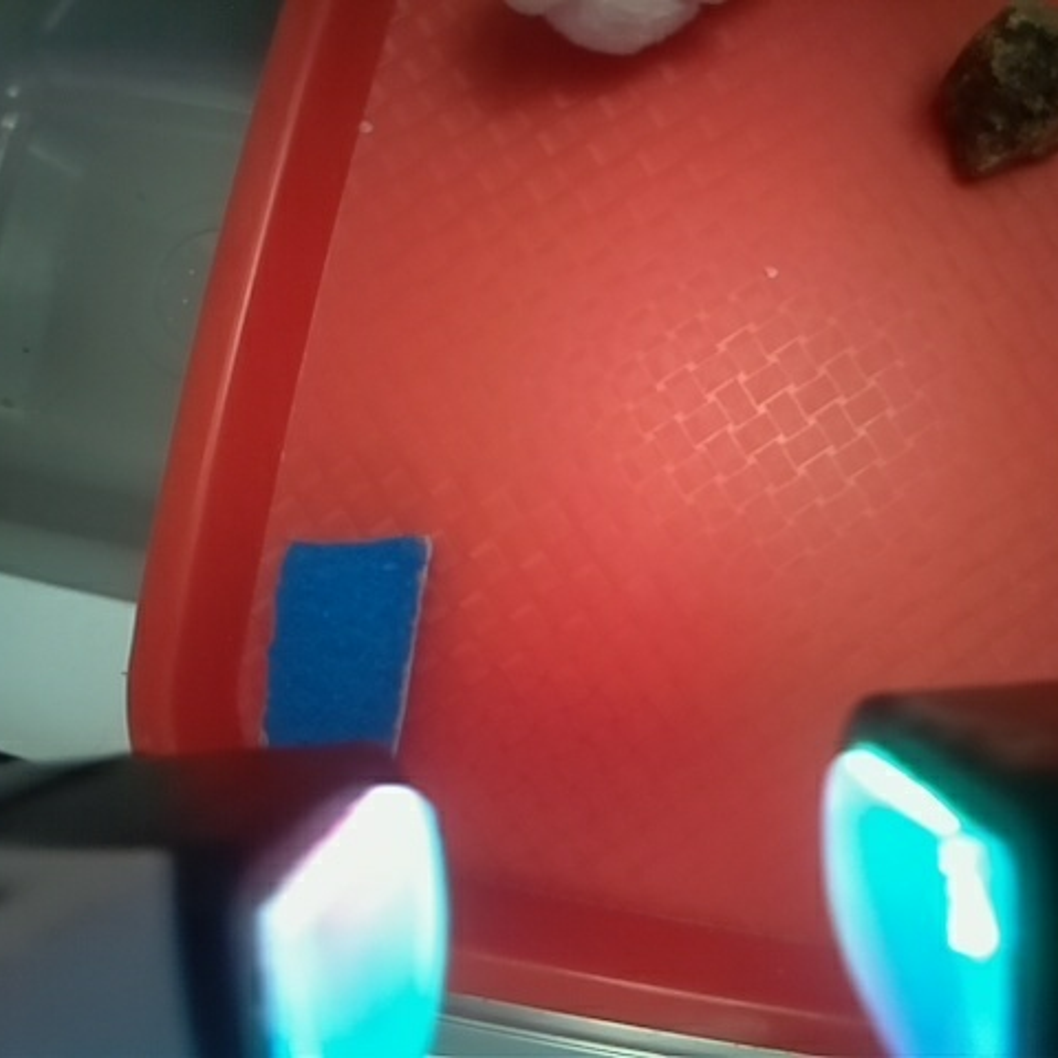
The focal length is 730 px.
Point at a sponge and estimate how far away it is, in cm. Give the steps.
Pixel: (349, 596)
Edge pixels: (274, 633), (409, 649)
Size in pixels = √((409 - 274)² + (649 - 633)²) = 136 px
Real size ≈ 3.1 cm
Distance from the camera = focal length · real size / size in pixels = 730 · 3.1 / 136 = 16.6 cm
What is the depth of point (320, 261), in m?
0.160
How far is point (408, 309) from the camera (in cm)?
16.2
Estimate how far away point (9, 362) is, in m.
0.164
